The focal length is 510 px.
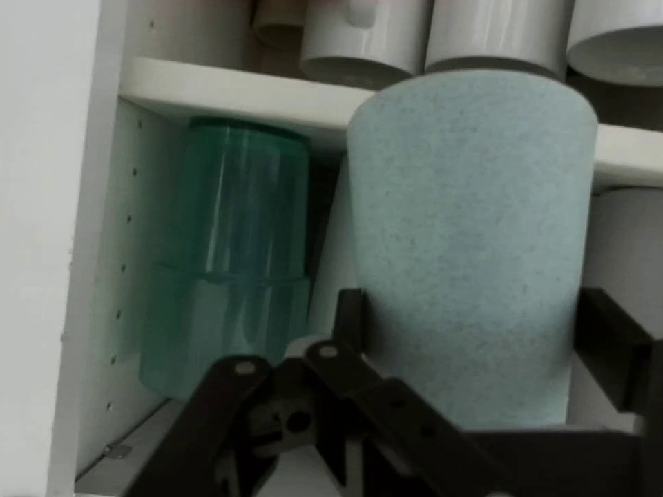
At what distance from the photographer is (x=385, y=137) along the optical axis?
0.480ft

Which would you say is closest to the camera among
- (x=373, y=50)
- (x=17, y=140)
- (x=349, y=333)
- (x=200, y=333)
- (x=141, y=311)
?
(x=349, y=333)

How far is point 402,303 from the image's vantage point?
146mm

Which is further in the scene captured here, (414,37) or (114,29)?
(414,37)

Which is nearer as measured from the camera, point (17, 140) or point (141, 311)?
point (17, 140)

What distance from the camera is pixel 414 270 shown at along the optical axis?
0.469ft

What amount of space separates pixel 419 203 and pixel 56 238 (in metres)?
0.140

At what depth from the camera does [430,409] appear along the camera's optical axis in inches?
3.57

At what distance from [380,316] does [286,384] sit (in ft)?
0.145

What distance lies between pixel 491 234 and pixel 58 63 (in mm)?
170

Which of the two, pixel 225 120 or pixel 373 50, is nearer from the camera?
pixel 225 120

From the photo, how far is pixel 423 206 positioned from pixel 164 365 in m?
0.177

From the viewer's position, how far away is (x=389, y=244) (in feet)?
0.486

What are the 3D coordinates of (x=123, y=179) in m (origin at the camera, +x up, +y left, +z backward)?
(0.035, 0.105, -0.269)

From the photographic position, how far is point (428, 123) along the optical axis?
138 millimetres

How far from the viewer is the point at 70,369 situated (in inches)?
8.31

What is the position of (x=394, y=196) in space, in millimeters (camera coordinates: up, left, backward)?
(15, -18, -146)

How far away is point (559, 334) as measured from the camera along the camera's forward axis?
145 mm

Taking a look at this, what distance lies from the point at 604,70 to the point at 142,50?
0.258 m

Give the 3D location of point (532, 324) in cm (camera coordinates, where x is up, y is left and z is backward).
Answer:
(-2.2, -5.7, -14.0)

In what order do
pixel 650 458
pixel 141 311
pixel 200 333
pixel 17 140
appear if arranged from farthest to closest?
1. pixel 141 311
2. pixel 200 333
3. pixel 17 140
4. pixel 650 458

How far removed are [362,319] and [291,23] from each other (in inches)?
13.63

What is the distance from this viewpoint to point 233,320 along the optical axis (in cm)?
26.1
